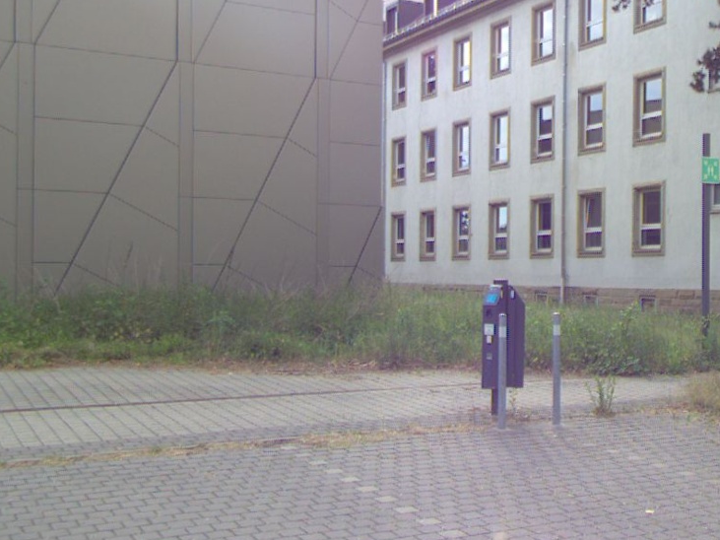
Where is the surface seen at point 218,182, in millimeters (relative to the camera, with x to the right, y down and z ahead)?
(-2638, -1598, 18977)

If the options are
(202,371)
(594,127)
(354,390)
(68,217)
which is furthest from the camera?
(594,127)

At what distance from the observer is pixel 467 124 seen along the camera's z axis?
131 feet

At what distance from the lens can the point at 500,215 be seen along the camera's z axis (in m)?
39.4

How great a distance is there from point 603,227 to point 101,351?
21.1m

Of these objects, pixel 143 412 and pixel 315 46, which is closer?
pixel 143 412

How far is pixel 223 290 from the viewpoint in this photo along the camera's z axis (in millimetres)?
15895

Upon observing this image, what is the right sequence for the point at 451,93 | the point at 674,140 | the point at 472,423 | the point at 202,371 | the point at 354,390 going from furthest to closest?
the point at 451,93
the point at 674,140
the point at 202,371
the point at 354,390
the point at 472,423

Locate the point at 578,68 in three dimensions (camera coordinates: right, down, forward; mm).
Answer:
(7644, -6745, 33058)

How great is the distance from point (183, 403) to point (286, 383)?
167 centimetres

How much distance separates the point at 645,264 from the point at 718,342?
15.3 metres

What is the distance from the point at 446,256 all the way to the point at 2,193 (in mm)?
26044

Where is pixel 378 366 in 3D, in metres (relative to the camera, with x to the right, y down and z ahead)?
(0.29, 1.26, 13.28)

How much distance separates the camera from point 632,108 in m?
30.5

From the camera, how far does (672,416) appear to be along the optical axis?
32.1 feet

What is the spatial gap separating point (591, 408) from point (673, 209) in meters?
20.2

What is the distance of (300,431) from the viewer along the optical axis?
8.92 meters

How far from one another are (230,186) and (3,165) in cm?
395

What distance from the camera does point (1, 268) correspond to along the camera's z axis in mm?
17406

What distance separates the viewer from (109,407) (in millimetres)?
10063

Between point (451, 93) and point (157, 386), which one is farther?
point (451, 93)

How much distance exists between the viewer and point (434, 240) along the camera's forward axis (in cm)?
4245

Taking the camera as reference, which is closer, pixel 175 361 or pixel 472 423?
pixel 472 423
